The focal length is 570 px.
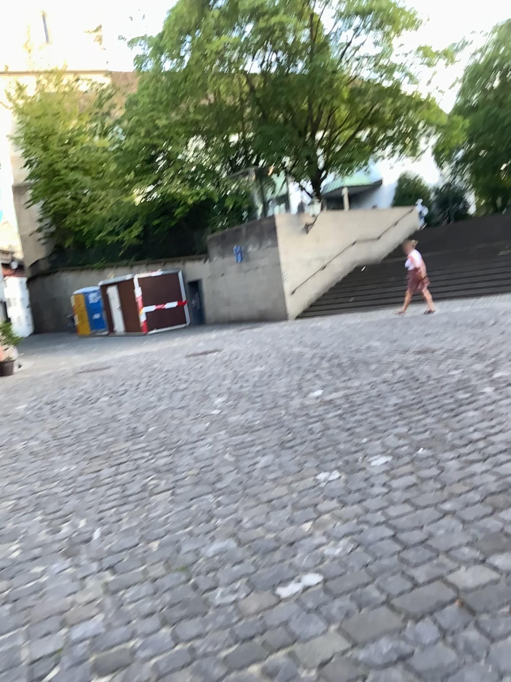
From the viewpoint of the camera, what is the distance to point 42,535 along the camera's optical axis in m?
3.21

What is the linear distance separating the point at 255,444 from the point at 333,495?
125 cm

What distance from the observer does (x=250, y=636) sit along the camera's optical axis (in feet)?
6.61

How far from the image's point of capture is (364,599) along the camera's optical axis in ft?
6.94

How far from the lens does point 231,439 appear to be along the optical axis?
4516 millimetres

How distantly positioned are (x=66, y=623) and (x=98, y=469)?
2039 mm

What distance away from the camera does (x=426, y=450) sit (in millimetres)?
3545

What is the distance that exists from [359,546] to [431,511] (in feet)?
1.46

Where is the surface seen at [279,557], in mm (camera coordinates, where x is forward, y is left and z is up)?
(2545, -113, -999)

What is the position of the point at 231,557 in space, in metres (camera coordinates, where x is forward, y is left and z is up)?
(2.62, 0.10, -1.03)

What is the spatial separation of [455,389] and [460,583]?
9.80ft

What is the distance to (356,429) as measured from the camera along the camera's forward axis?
13.9ft

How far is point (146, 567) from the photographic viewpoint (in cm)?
264

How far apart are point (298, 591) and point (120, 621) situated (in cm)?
72

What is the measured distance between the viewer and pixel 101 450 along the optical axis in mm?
4801

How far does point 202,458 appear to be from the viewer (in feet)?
13.6

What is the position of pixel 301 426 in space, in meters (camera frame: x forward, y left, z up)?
(4.57, -0.37, -0.75)
